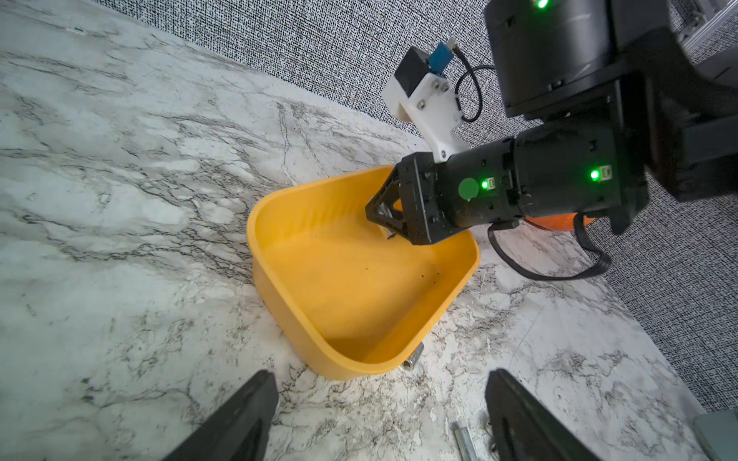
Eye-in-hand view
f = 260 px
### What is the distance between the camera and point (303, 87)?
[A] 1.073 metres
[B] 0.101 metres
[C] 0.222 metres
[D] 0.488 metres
[D]

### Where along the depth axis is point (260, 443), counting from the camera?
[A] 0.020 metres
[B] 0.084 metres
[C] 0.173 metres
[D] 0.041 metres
[B]

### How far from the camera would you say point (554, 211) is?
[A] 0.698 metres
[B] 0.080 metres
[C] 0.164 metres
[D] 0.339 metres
[C]

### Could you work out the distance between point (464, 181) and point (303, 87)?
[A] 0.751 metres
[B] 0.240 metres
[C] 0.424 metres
[C]

